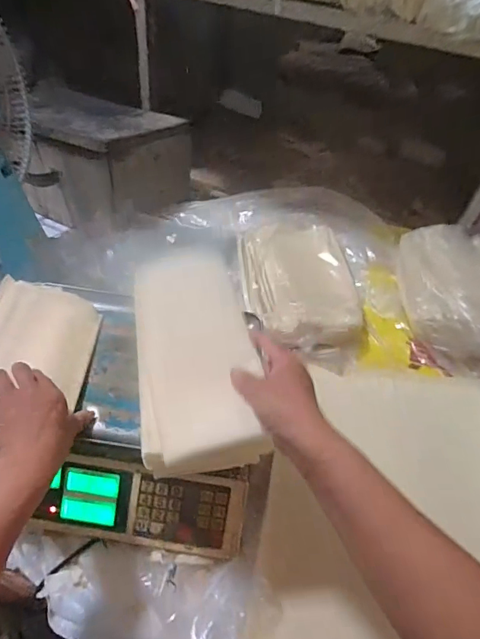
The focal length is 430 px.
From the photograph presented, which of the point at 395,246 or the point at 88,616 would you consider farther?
the point at 395,246

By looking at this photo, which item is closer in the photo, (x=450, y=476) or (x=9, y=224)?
(x=450, y=476)

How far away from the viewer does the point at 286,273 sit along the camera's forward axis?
2.559ft

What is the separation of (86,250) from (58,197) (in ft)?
0.662

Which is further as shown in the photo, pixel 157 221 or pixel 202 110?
pixel 202 110

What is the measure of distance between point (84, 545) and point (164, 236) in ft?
2.034

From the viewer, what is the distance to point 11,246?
0.667 m

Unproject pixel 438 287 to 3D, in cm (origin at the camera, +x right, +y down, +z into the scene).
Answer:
(32.3, -4.6, 75.3)

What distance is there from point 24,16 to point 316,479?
126.6cm

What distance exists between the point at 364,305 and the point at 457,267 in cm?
15.5

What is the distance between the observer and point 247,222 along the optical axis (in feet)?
3.069

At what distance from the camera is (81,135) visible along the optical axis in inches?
32.19

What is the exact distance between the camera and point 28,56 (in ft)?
3.776

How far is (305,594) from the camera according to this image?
1.522 feet

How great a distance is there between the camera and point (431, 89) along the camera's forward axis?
4.064ft

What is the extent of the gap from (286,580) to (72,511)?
26.6 centimetres

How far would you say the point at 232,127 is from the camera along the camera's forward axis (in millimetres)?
1392

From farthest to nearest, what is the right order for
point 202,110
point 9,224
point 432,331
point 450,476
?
point 202,110, point 432,331, point 9,224, point 450,476

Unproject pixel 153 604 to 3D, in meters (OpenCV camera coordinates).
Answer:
(-0.098, 0.326, 0.440)

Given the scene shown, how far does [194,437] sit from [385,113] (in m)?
1.254

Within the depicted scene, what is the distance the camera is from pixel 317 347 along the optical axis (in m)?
0.707

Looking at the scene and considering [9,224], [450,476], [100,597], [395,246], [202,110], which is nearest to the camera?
[100,597]

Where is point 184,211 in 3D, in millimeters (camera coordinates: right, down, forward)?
(-127, -230, 963)
